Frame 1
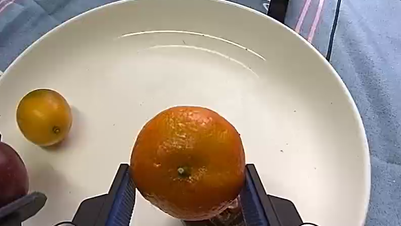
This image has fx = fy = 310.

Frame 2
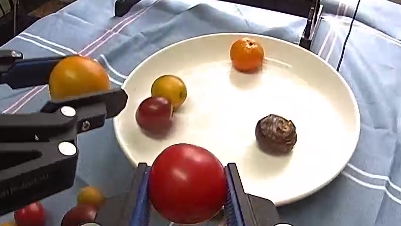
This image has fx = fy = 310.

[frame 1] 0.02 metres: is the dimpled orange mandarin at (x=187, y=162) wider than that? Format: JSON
{"result": true}
